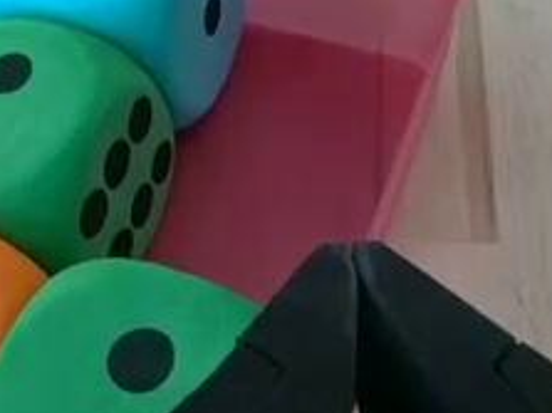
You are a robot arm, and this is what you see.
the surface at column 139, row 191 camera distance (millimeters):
291
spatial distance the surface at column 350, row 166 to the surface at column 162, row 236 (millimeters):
80
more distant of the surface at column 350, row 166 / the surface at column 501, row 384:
surface at column 350, row 166
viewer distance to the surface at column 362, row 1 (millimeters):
364
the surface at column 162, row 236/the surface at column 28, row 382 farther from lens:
surface at column 162, row 236
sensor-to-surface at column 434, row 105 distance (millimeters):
335
